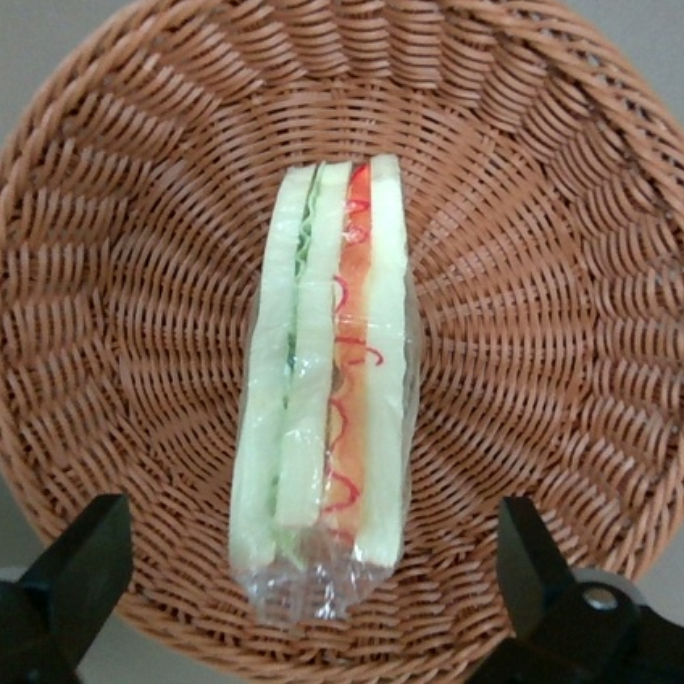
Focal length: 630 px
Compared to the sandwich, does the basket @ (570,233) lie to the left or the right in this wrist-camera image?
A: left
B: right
B
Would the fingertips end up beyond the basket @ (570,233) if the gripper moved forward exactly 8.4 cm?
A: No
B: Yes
A
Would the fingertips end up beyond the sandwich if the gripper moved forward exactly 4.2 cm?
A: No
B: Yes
B
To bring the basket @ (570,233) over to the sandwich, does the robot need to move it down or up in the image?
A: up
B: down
B
